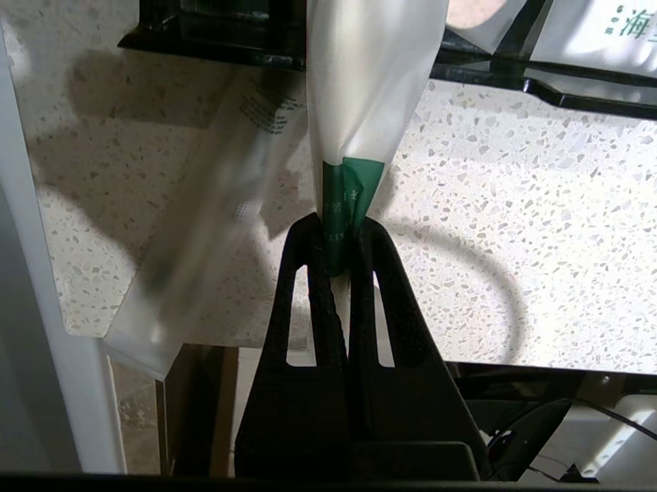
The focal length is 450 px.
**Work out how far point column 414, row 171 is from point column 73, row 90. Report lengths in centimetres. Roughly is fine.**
15 centimetres

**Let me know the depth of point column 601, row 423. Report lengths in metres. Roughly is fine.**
0.46 metres

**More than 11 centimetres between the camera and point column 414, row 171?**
Yes

